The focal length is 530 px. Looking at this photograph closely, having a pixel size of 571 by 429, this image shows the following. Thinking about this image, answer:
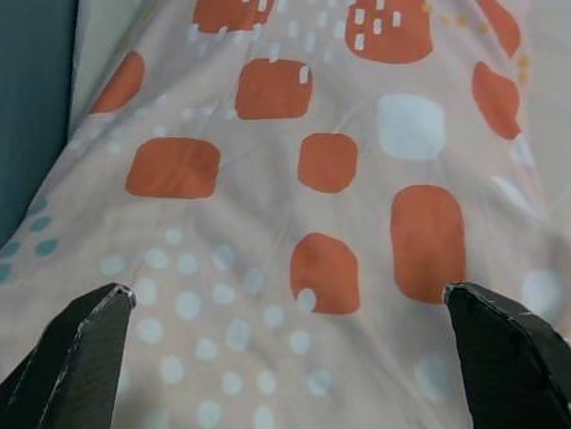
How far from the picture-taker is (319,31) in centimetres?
38.7

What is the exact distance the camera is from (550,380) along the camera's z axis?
0.076 meters

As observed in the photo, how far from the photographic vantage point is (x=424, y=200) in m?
0.321

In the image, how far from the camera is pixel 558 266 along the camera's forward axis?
0.332m

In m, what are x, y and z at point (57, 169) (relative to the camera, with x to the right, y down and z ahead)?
(-0.153, -0.031, 0.349)

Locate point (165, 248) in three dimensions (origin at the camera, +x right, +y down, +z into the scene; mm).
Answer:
(-67, 19, 292)

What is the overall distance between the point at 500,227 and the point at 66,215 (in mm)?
262

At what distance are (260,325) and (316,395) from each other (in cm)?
4.5

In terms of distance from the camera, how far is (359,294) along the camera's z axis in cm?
28.8

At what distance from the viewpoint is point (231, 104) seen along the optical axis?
0.355 meters

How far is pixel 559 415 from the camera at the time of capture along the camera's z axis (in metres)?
0.073

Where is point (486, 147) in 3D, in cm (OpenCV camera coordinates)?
(13.1, -4.4, 36.0)

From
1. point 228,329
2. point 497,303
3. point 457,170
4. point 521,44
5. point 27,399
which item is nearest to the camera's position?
point 27,399

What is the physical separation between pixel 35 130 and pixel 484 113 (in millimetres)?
343

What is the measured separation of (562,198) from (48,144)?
1.465 feet

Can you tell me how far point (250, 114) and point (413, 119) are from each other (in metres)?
0.105

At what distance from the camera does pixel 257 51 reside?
377mm

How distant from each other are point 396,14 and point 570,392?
0.370 metres

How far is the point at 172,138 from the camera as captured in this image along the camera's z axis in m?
0.344

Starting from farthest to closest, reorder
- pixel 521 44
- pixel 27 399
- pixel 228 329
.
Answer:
1. pixel 521 44
2. pixel 228 329
3. pixel 27 399

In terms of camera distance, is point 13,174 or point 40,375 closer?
point 40,375

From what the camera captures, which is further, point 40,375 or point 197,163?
point 197,163

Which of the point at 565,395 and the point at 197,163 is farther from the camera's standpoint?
the point at 197,163
